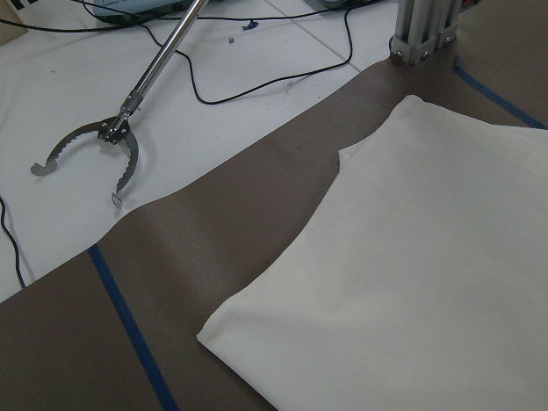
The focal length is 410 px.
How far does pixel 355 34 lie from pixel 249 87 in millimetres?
188

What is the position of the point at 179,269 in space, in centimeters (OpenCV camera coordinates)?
(-8.2, 5.5, 35.5)

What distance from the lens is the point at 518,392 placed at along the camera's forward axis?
0.269m

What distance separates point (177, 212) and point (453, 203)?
0.246m

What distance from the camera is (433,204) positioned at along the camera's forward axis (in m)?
0.351

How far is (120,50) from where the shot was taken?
70.2cm

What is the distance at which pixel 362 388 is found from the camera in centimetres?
28.5

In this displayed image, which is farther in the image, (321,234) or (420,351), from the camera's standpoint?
(321,234)

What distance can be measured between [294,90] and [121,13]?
0.356m

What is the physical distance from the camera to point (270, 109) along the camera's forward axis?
0.580 m

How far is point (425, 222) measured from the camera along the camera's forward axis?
34.3 cm

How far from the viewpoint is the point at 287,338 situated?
1.019 feet

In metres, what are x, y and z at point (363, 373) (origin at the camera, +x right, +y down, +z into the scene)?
(0.064, 0.120, 0.290)

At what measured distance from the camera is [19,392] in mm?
319

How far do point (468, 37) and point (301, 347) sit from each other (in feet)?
1.238

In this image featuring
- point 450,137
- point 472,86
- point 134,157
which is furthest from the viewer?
point 134,157

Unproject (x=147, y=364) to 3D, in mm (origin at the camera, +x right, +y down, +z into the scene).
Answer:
(-98, 123, 316)

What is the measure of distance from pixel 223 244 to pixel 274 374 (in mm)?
118

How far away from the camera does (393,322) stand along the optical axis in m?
0.305

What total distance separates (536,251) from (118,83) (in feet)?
2.007

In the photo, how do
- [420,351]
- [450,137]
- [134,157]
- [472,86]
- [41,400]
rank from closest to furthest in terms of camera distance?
1. [420,351]
2. [41,400]
3. [450,137]
4. [472,86]
5. [134,157]

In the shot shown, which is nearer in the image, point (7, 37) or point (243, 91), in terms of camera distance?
point (243, 91)

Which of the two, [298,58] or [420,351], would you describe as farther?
[298,58]
